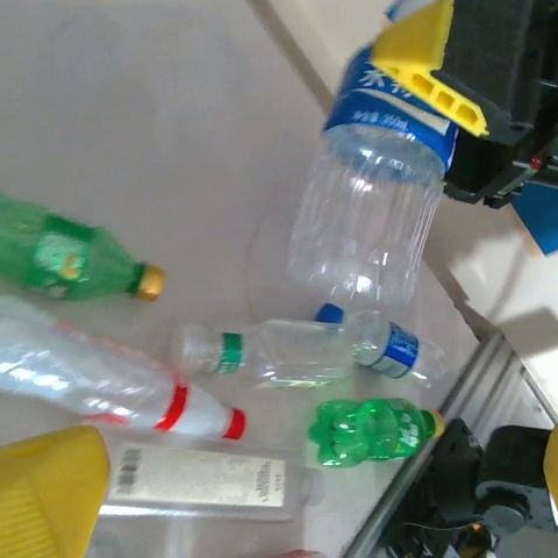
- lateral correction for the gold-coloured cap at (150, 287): Left
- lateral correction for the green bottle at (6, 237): Left
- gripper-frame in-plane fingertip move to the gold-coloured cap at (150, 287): 13.6cm to the left, 9.2cm down
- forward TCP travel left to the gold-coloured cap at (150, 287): 25.3cm
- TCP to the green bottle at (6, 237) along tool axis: 21.4cm
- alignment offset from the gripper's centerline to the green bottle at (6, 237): 21.1cm to the left, 3.5cm down
